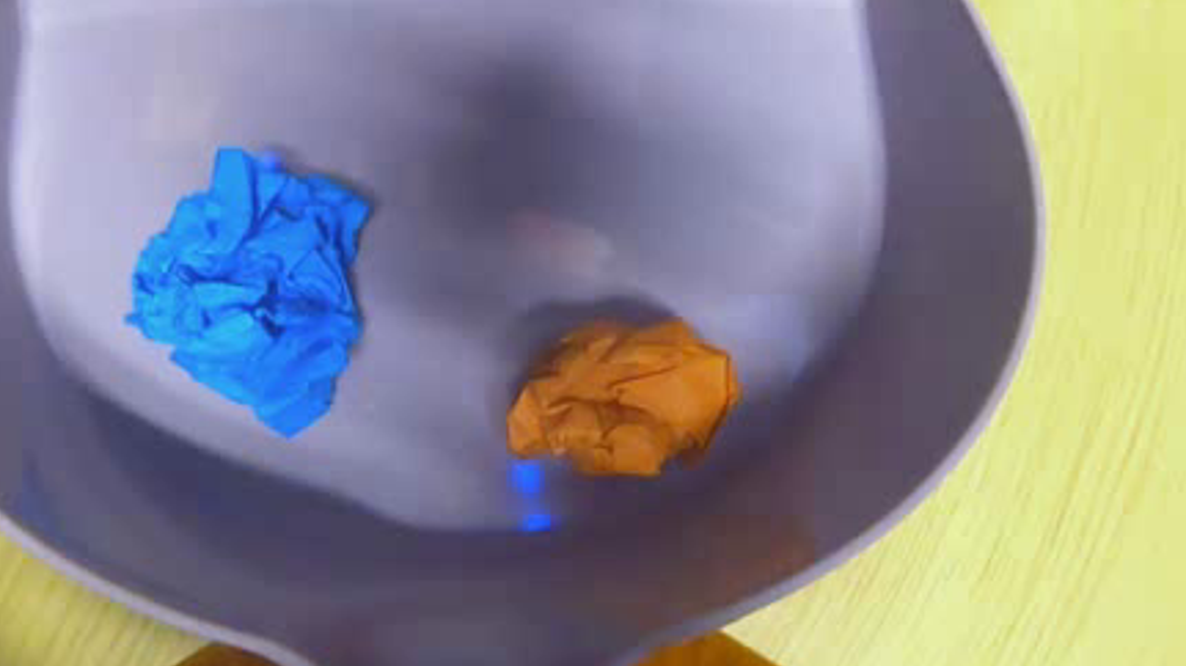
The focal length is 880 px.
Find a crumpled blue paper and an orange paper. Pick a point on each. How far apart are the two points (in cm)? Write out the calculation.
Crumpled blue paper: at (251, 282), depth ≈ 16.5 cm
Orange paper: at (623, 394), depth ≈ 15.3 cm
Difference across the image ≈ 7.3 cm
Depth difference = 16.5 − 15.3 = 1.2 cm
Straight-line distance = √(difference across the image² + depth difference²) = √(7.3² + 1.2²) = 7.4 cm
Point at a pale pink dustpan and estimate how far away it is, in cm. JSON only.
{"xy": [463, 103], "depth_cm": 17.5}
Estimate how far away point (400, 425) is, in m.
0.163
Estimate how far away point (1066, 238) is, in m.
0.191
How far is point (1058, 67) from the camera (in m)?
0.203
